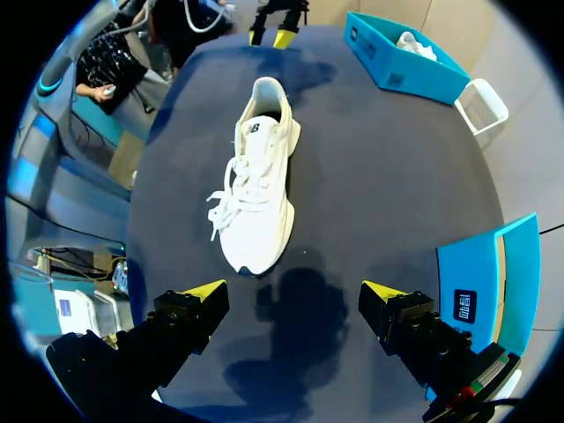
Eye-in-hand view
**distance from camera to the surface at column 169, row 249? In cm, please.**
Approximately 28.6 cm.

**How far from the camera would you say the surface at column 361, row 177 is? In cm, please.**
Approximately 30.4 cm.

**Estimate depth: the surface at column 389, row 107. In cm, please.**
Approximately 34.6 cm.

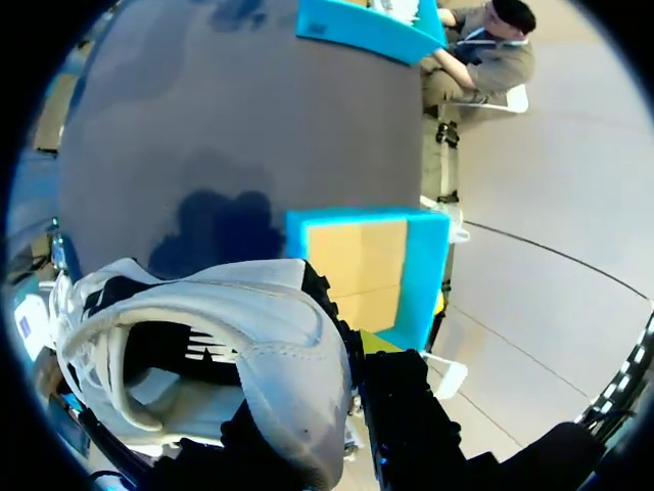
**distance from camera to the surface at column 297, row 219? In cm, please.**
Approximately 31.3 cm.

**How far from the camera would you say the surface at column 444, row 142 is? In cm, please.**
Approximately 143.3 cm.

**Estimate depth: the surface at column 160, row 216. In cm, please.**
Approximately 30.1 cm.

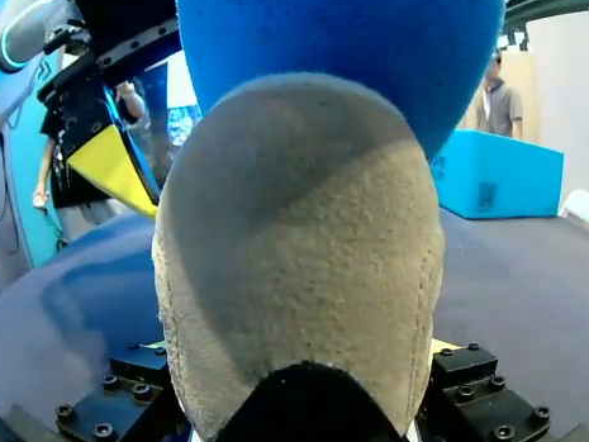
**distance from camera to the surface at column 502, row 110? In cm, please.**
Approximately 162.8 cm.

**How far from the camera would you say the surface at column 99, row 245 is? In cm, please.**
Approximately 31.3 cm.

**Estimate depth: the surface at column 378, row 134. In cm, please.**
Approximately 5.5 cm.

